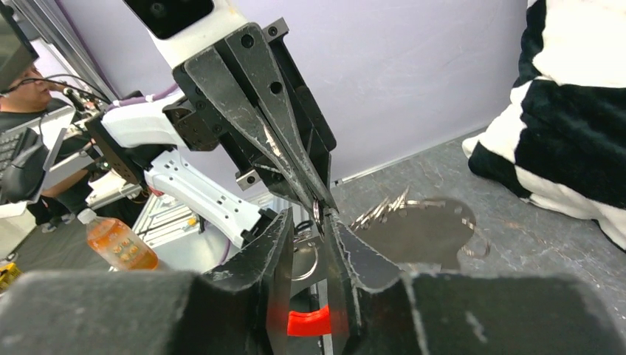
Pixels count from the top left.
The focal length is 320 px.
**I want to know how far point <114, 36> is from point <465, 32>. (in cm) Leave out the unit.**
71.6

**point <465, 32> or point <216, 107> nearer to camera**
point <216, 107>

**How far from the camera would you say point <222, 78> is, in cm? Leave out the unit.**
18.6

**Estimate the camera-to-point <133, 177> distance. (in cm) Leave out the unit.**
50.9

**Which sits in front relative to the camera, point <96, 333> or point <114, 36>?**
point <96, 333>

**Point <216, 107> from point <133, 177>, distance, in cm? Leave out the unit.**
39.6

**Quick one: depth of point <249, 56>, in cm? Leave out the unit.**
18.6

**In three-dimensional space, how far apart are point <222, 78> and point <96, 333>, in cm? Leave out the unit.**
17.5

